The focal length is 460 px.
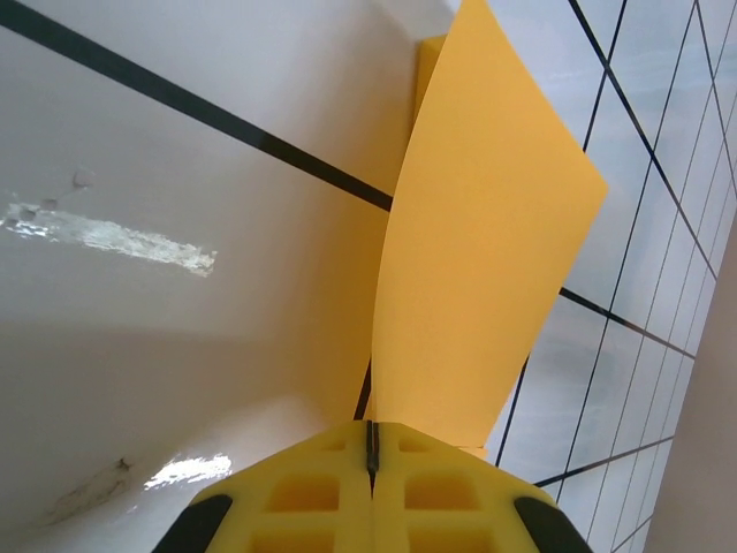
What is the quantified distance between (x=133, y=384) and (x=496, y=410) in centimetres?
13.9

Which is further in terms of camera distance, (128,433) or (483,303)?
(483,303)

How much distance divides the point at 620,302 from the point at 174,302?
0.916ft

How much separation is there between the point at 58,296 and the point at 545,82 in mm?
165

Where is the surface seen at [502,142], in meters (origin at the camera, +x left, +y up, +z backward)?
(-0.041, 0.041, -0.135)

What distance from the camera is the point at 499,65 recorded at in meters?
0.126

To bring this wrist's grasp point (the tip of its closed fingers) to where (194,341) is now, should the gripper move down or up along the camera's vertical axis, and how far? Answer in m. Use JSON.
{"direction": "up", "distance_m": 0.022}

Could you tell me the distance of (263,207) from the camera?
93 mm

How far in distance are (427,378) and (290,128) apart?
0.274 feet

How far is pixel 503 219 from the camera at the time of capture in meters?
0.146

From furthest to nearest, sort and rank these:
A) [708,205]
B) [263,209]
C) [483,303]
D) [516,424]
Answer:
[708,205] → [516,424] → [483,303] → [263,209]

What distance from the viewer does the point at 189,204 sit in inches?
3.25

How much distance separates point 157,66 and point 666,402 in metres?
0.551

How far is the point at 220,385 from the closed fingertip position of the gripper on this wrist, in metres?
0.034

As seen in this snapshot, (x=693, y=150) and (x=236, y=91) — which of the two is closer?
(x=236, y=91)

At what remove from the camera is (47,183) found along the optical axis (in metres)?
0.067

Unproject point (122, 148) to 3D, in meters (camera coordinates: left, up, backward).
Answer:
(0.039, 0.021, -0.073)

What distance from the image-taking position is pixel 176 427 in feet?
0.292

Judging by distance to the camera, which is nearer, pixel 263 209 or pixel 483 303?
pixel 263 209

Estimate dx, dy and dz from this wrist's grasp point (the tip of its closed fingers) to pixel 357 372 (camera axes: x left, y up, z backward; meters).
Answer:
(0.004, 0.009, -0.029)

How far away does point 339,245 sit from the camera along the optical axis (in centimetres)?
11.0

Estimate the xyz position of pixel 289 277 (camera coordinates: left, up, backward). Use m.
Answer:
(0.017, 0.000, -0.101)

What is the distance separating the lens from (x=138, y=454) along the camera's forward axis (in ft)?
0.278

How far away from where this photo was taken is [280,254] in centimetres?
9.8

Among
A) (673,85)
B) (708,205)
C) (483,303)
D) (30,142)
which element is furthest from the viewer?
(708,205)

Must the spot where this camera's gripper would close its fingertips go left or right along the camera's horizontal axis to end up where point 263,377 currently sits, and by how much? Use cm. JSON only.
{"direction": "left", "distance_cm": 2.4}
